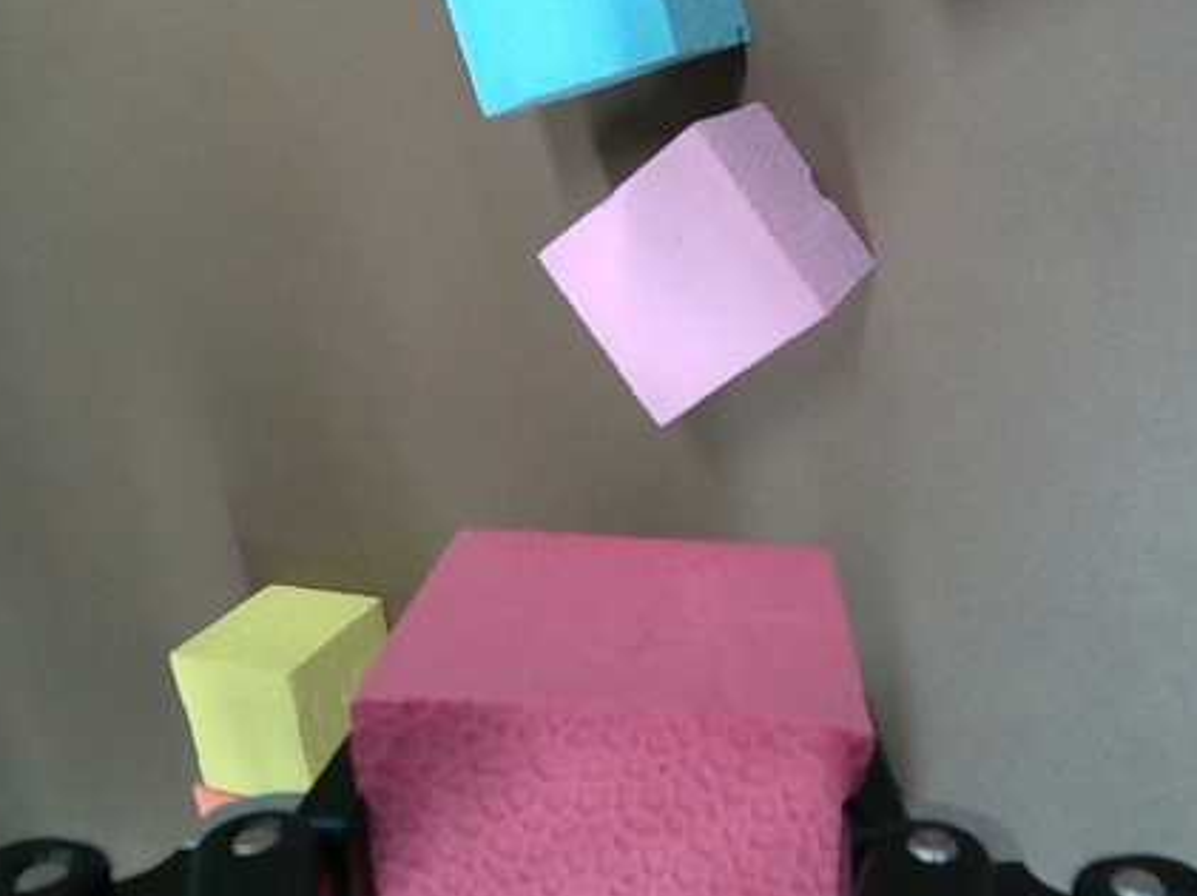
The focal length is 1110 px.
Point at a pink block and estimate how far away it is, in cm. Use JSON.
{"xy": [717, 251], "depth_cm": 28.7}
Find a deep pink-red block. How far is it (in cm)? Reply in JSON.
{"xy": [615, 732], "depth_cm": 12.5}
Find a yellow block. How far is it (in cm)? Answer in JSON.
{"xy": [268, 678], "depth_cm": 40.8}
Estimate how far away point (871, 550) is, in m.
0.365
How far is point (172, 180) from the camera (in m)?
0.426
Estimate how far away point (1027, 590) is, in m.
0.349
